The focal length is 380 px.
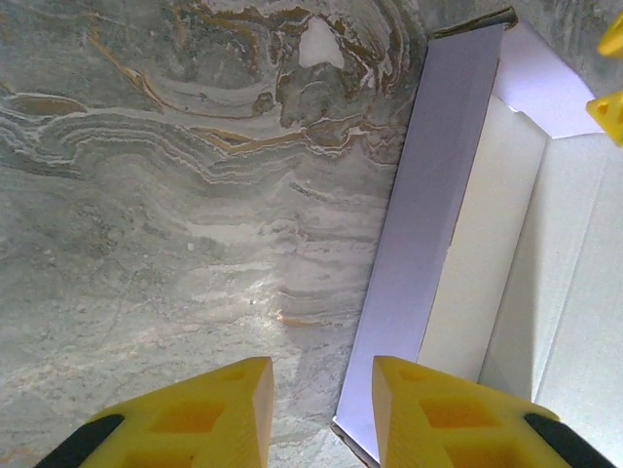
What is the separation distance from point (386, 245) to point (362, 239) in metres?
0.01

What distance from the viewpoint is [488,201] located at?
0.779 ft

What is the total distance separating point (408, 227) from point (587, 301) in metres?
0.15

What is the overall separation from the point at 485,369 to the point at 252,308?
0.21 metres

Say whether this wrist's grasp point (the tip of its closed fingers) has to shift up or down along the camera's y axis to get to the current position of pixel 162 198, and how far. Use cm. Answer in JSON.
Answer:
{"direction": "up", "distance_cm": 4.7}

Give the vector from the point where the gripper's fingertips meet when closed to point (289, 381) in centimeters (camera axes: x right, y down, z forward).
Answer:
(-1.3, 3.1, 7.9)

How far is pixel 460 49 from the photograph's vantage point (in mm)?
165

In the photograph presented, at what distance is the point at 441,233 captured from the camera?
0.521 feet

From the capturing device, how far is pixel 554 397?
0.24 metres

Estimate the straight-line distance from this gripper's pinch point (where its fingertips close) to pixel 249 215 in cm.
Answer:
7.1

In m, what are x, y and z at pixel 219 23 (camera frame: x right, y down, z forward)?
(-0.031, -0.068, 0.123)

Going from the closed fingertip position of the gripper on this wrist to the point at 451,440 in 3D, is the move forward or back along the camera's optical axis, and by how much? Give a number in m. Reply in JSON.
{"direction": "back", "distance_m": 0.036}

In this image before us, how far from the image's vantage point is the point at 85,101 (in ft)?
0.35

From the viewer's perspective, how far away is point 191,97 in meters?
0.12

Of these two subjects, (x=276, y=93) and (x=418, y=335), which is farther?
(x=418, y=335)

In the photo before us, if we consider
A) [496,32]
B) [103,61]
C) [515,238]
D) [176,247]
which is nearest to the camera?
[103,61]

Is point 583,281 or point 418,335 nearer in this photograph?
point 418,335

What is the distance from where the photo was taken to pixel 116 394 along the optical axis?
0.13m

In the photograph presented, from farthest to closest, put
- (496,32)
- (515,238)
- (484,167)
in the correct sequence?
(515,238), (484,167), (496,32)

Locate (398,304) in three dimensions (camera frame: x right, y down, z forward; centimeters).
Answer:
(3.7, 3.1, 17.2)

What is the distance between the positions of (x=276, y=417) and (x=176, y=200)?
0.356 feet

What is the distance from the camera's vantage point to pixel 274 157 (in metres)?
0.14

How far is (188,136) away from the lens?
4.89 inches

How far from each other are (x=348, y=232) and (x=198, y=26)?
0.326ft

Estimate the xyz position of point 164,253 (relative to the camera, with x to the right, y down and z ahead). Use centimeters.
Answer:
(-5.1, 0.6, 12.8)

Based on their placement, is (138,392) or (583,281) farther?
(583,281)
